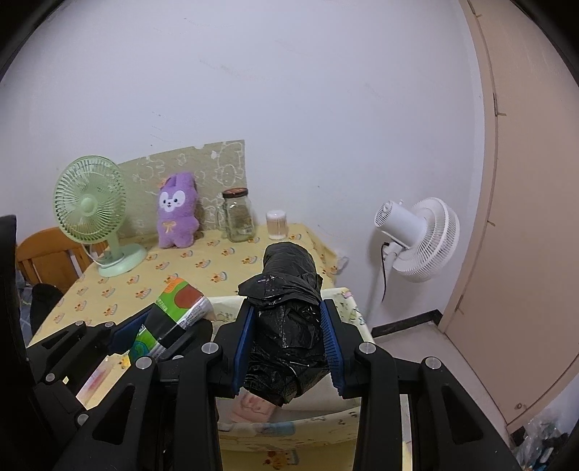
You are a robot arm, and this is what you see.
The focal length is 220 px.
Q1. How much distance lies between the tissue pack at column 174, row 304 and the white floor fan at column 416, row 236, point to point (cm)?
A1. 66.9

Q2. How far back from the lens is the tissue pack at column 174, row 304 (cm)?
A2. 12.9

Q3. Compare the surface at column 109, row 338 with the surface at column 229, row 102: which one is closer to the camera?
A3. surface at column 109, row 338

